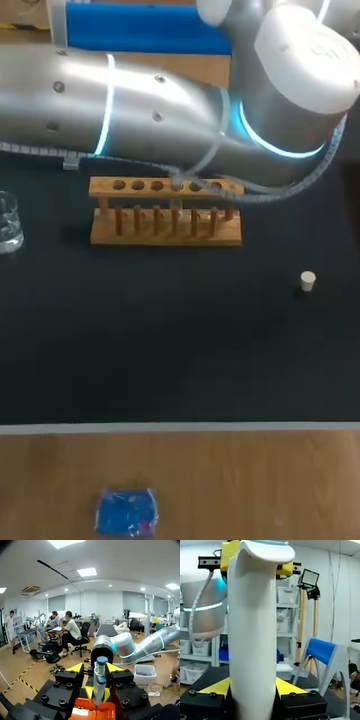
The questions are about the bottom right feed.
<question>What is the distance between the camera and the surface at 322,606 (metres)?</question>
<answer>2.842 metres</answer>
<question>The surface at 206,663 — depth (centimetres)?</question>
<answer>246.8 centimetres</answer>
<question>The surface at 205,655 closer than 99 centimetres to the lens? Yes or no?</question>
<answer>no</answer>
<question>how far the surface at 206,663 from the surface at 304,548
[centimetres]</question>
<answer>280.7 centimetres</answer>
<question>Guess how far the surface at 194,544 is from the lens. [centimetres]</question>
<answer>258.3 centimetres</answer>
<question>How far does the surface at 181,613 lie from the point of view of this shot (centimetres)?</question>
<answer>210.1 centimetres</answer>
